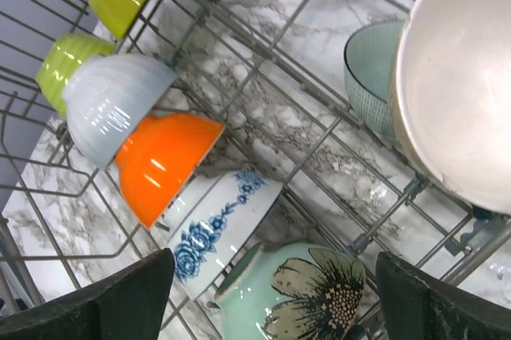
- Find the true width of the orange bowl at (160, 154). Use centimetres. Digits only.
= 9.5
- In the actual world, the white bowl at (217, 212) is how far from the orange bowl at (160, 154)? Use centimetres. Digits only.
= 7.7
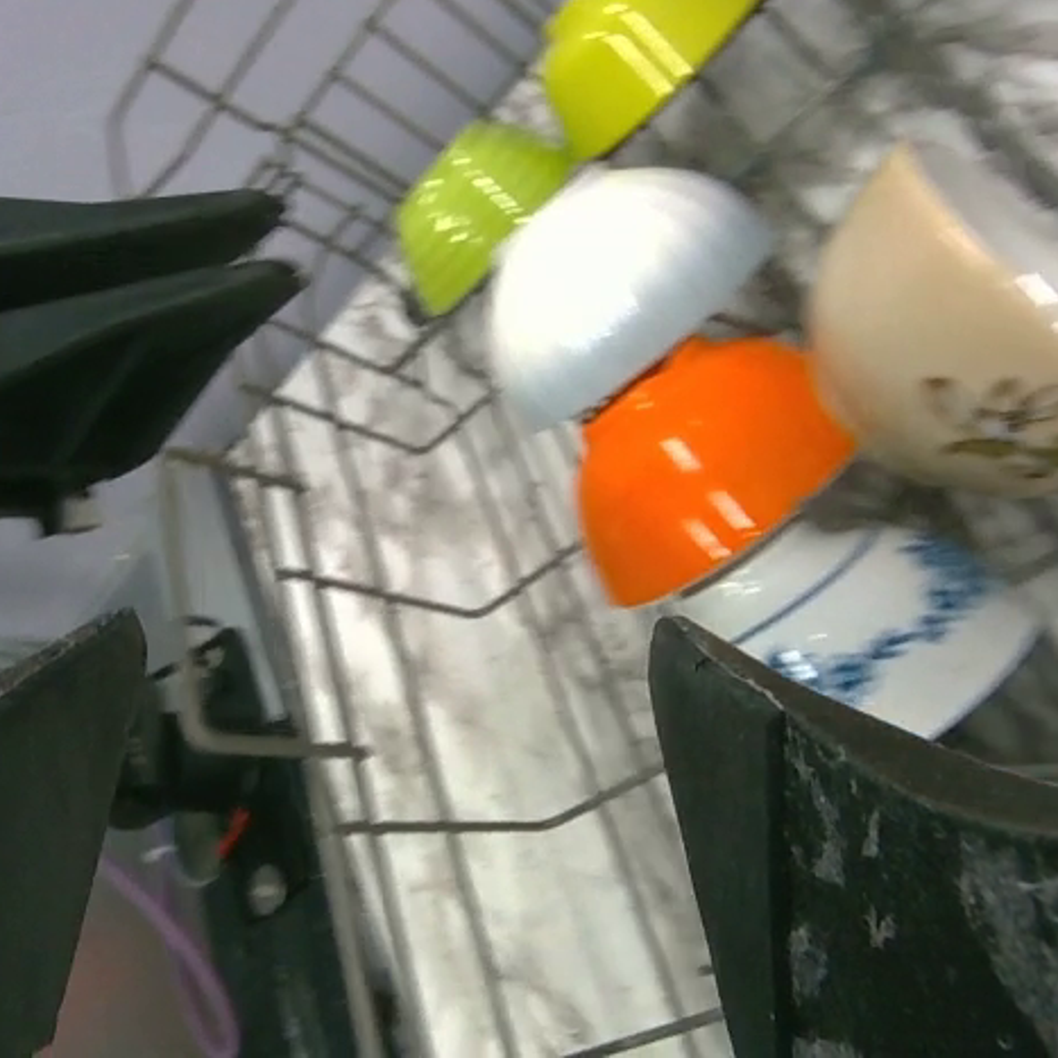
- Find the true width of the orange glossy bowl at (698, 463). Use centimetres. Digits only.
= 9.0
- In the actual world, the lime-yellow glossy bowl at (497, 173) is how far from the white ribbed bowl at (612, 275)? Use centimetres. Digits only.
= 13.7
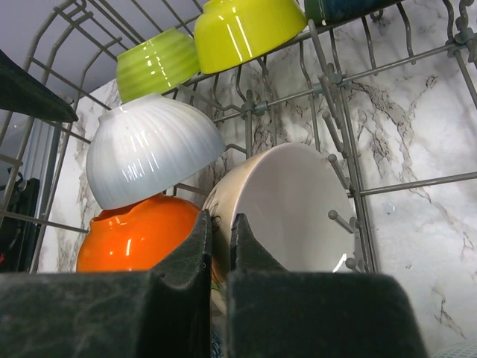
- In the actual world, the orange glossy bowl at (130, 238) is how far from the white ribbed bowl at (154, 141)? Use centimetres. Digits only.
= 6.6
